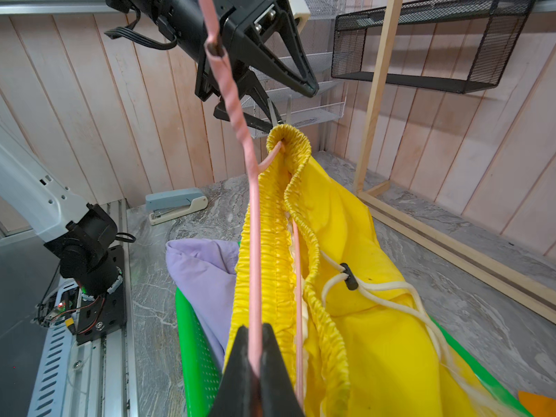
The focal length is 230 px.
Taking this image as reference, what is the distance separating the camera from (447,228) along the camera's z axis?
0.549 metres

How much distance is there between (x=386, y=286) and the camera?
25.4 centimetres

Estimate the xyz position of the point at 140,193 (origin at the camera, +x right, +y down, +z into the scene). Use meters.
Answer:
(-0.422, -0.043, 0.672)

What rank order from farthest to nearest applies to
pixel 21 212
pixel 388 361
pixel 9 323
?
1. pixel 9 323
2. pixel 21 212
3. pixel 388 361

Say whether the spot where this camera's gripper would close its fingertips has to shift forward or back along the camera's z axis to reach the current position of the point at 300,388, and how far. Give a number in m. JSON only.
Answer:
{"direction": "back", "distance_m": 0.031}

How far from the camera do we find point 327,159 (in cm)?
85.4

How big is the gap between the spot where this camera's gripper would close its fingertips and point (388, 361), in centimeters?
17.6

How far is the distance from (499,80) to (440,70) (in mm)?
139

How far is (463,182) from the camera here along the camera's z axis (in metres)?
0.598

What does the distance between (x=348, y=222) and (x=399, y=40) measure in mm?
568

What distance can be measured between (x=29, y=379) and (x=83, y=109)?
0.515 meters

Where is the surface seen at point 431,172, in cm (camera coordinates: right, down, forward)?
(39.8, -8.8, 65.1)

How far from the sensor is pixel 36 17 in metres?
0.412

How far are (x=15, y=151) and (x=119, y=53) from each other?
0.375 metres

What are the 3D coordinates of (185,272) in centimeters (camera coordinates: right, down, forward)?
(-12.7, 8.0, 30.4)

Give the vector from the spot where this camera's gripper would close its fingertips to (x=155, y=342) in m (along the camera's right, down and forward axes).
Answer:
(-0.181, 0.144, 0.250)

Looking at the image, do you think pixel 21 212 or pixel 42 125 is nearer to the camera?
pixel 21 212

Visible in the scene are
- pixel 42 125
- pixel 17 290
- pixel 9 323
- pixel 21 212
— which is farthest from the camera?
pixel 42 125

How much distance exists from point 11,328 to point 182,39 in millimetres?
514

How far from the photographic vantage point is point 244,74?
23.5 cm

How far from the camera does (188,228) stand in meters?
0.550

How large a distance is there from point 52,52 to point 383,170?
89.5cm

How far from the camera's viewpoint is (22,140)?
1.571 ft

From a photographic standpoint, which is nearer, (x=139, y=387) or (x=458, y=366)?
(x=458, y=366)

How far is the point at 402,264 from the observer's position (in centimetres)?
47.2

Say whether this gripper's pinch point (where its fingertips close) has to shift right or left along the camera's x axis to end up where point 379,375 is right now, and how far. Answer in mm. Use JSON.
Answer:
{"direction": "right", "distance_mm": 93}
